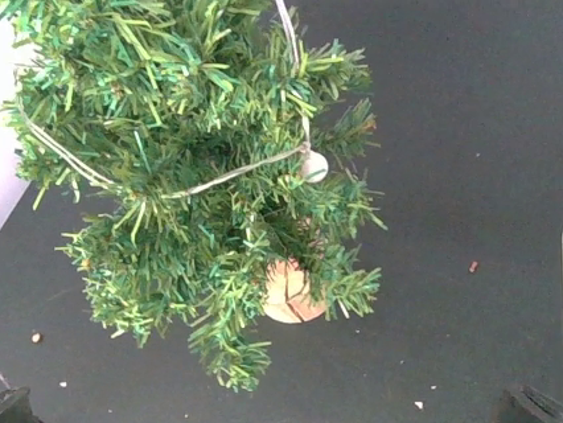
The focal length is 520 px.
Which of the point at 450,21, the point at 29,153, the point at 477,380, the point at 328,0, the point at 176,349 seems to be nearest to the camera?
the point at 29,153

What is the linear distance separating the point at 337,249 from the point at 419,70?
0.37m

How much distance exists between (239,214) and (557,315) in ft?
0.92

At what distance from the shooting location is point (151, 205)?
230 millimetres

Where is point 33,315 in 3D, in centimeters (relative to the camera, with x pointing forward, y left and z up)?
(59.9, 29.8, -12.5)

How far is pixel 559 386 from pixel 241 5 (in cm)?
35.0

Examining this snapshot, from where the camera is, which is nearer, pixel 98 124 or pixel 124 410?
pixel 98 124

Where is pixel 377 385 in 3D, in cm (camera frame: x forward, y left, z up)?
(43.1, -8.0, -14.5)

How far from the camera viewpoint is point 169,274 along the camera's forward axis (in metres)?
0.29

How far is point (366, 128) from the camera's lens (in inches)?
13.41

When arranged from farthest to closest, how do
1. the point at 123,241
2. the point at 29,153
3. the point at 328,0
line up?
1. the point at 328,0
2. the point at 123,241
3. the point at 29,153

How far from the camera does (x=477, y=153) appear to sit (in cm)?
51.2

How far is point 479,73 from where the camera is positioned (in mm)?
561

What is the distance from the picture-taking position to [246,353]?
1.063 feet

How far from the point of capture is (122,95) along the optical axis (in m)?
0.21

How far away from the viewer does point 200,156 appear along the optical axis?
0.929ft

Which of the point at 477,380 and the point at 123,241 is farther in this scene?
the point at 477,380

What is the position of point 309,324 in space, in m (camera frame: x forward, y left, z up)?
(0.478, -0.026, -0.105)

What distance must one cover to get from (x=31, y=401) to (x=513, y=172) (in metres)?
0.48

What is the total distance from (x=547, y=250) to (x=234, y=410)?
0.30m

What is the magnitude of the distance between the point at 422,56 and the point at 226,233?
399mm

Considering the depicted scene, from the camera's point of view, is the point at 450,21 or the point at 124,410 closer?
the point at 124,410

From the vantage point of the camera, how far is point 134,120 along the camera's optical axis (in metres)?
0.23
